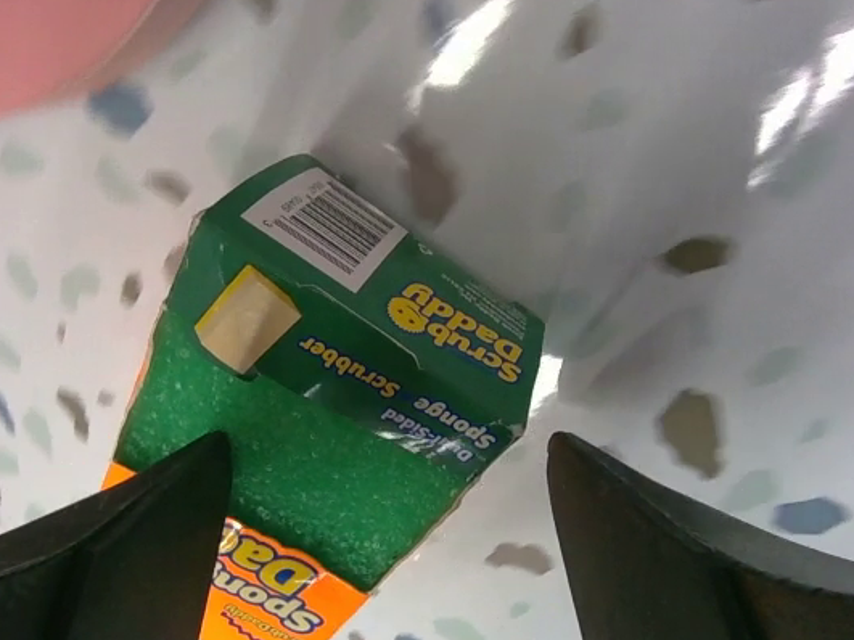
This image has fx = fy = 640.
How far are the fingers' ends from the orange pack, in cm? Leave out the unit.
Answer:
5.0
